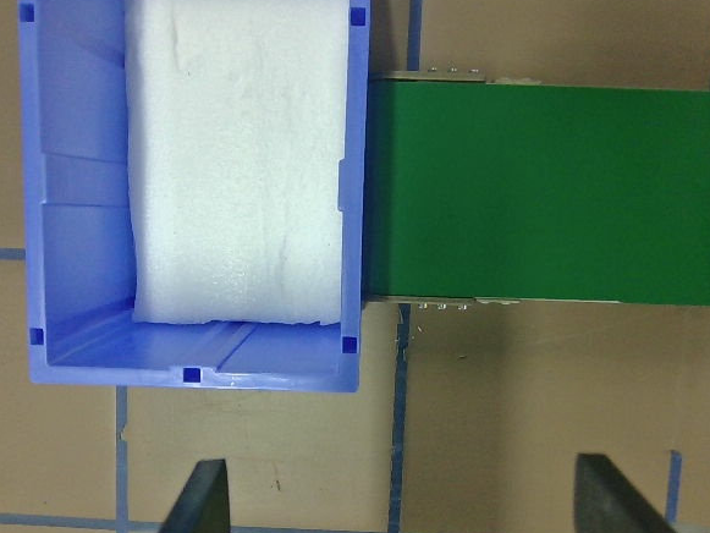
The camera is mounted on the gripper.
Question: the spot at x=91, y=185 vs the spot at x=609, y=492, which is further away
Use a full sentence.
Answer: From the camera's viewpoint, the farther of the spot at x=91, y=185 and the spot at x=609, y=492 is the spot at x=91, y=185.

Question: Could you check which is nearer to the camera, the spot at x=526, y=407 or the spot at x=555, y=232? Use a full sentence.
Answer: In the depth comparison of the spot at x=526, y=407 and the spot at x=555, y=232, the closer one is the spot at x=555, y=232.

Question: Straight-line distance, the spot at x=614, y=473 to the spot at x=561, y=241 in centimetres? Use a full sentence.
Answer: The segment joining the spot at x=614, y=473 and the spot at x=561, y=241 has a length of 29.0 cm.

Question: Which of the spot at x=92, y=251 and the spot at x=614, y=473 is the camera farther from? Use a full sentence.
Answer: Comparing the spot at x=614, y=473 and the spot at x=92, y=251, the more distant object is the spot at x=92, y=251.

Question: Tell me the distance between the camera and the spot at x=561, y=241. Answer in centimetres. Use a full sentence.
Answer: The z-distance from the camera to the spot at x=561, y=241 is 40.2 cm.

